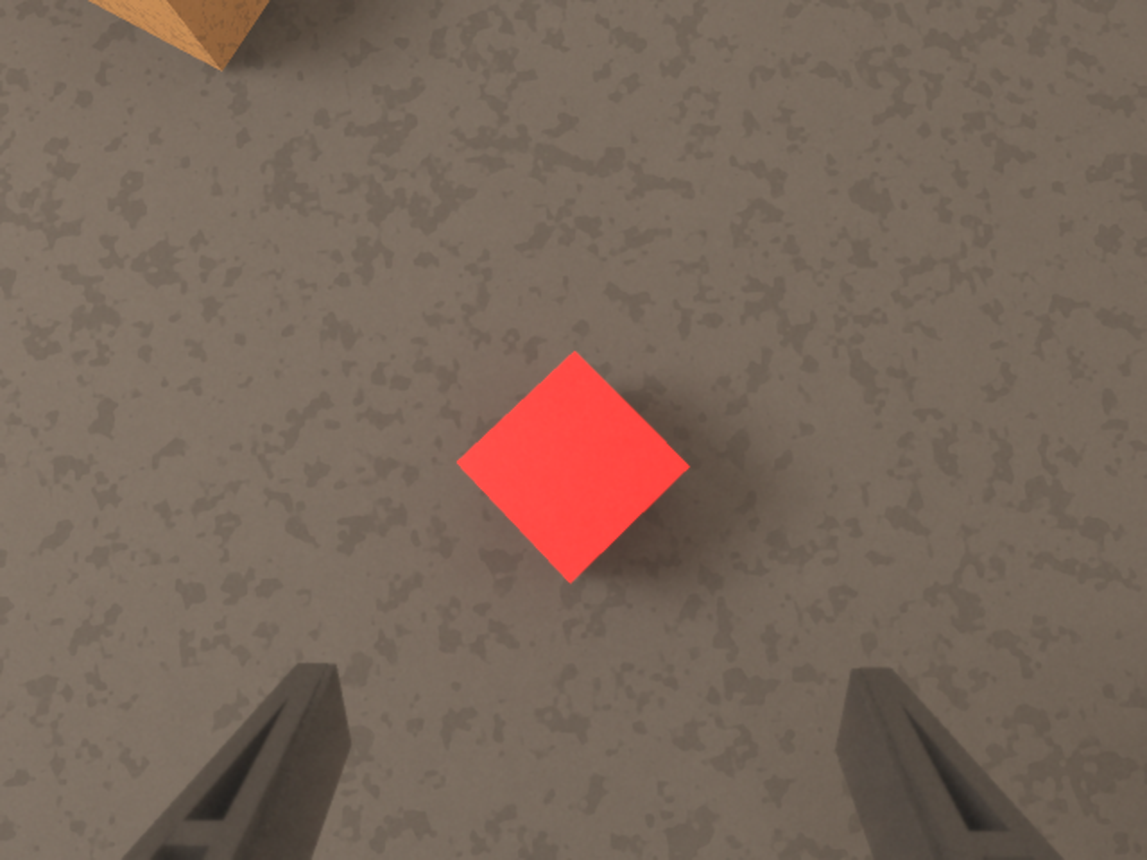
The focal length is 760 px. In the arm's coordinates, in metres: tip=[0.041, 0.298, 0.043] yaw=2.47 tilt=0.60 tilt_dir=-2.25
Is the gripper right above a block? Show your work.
Block: at (572, 466)
Going straight down, the gripper lands at: (591, 620)
Error right in the picture ≈ -0.004 m
Error up in the picture ≈ 0.039 m
Picture right, in the arm's axes = (cos(yaw), sin(yaw)) = (cos(2.47), sin(2.47)) = (-0.783, 0.622)
Picture up, in the arm's axes = (-sin(yaw), cos(yaw)) = (-0.622, -0.783)
Move = error right * picture right + error up * picture up = -0.004 * (-0.783, 0.622) + 0.039 * (-0.622, -0.783) = (-0.021, -0.033) m
Target = tip + move = (0.041, 0.298) + (-0.021, -0.033) = (0.020, 0.265) m
Distance to move = sqrt((-0.021)^2 + (-0.033)^2) = 0.039 m
Lined up (within 0.02 m)? 0.039 >= 0.02, so no
